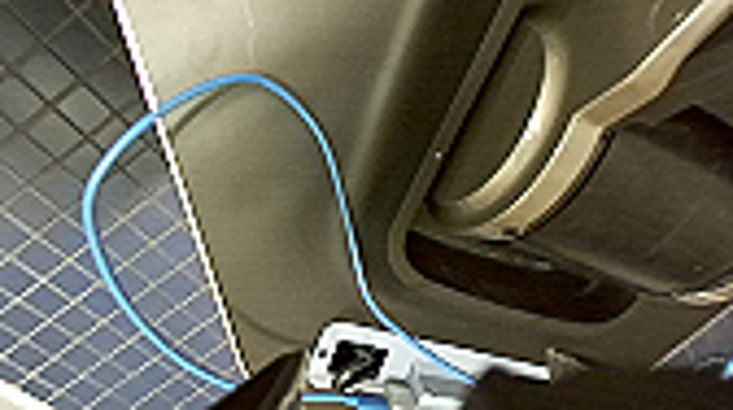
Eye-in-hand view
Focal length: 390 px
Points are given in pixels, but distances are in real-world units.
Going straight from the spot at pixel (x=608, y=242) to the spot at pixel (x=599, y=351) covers 0.194 m.
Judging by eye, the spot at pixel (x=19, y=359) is 0.607 m from the camera.
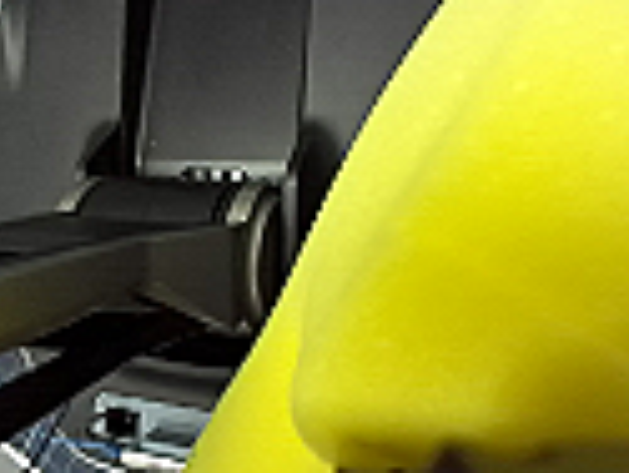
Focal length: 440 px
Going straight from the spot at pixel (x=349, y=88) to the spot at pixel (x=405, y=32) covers 0.064 m.
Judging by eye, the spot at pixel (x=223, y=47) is 0.453 m from the camera.
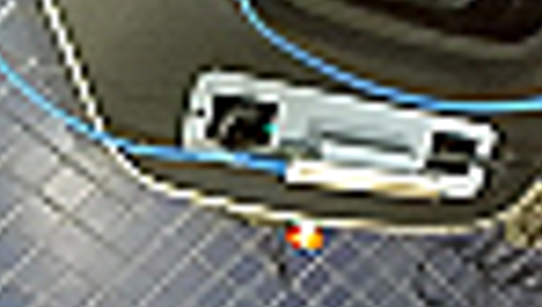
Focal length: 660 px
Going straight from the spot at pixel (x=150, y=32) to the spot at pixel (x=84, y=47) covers 0.036 m.
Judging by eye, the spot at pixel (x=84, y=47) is 0.349 m from the camera.
